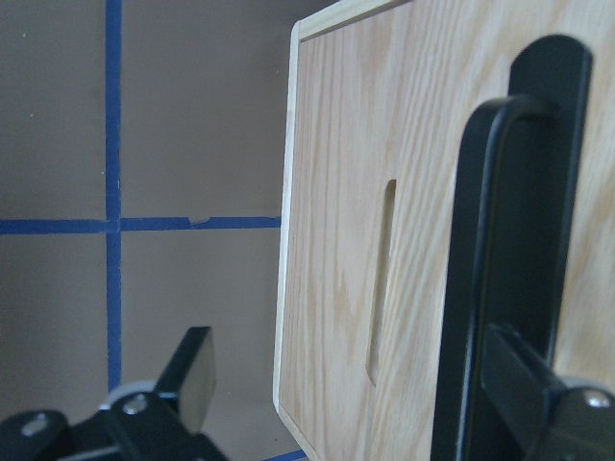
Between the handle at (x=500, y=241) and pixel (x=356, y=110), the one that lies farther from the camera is pixel (x=356, y=110).
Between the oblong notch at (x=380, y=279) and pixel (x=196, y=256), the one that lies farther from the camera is pixel (x=196, y=256).
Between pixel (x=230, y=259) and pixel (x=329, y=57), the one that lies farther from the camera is pixel (x=230, y=259).
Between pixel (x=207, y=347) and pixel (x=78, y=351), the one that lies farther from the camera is pixel (x=78, y=351).
